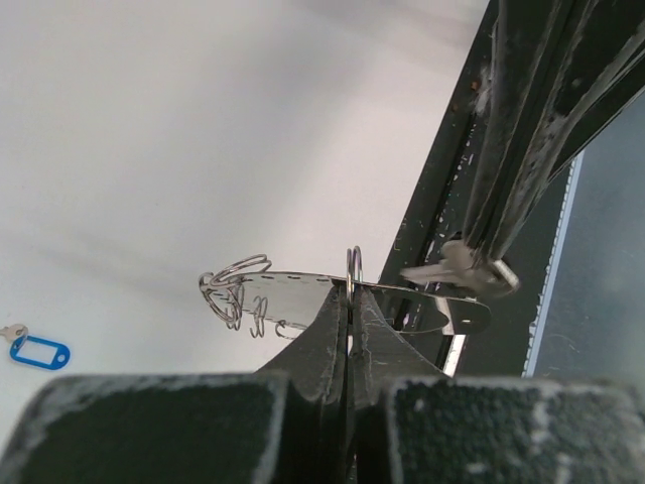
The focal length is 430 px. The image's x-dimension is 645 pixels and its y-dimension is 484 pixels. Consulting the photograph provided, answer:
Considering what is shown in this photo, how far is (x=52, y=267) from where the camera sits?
1.364 feet

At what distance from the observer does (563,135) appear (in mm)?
90

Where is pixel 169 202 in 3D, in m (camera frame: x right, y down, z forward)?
(-0.150, -0.039, 0.440)

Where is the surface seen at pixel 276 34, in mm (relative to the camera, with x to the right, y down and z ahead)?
(-54, -247, 520)

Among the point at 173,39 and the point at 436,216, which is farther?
the point at 173,39

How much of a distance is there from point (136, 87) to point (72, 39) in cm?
10.2

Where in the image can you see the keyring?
[299,294]

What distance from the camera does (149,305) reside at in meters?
0.404

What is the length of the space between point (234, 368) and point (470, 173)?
1.012 feet

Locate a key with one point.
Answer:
(430, 269)

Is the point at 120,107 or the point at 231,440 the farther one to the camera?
the point at 120,107

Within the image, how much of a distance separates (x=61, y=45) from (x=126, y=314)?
325mm

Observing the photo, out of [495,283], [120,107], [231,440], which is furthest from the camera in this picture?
[120,107]

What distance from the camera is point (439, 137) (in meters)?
0.476

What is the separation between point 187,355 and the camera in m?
0.390

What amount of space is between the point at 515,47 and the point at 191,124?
0.433 metres

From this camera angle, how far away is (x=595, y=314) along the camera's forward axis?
0.400 meters

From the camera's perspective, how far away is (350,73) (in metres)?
0.503

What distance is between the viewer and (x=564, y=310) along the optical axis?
402mm
